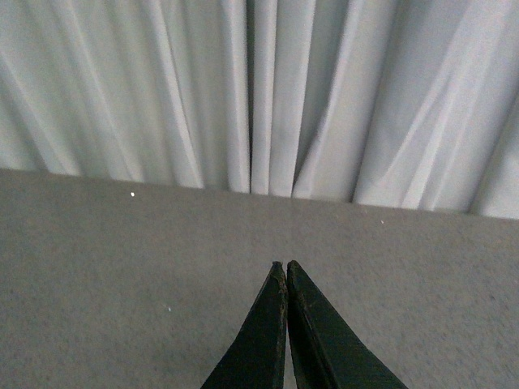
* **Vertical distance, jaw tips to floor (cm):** 22.6
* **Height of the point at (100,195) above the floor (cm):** 0.0
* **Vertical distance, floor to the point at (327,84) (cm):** 18.9
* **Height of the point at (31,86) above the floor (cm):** 17.0
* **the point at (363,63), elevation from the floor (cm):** 21.3
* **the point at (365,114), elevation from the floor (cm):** 14.5
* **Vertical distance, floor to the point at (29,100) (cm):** 14.9
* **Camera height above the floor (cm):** 30.1
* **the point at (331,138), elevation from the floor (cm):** 10.8
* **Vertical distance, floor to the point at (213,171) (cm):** 2.6
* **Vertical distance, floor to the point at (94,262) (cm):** 0.0
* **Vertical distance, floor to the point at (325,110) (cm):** 15.6
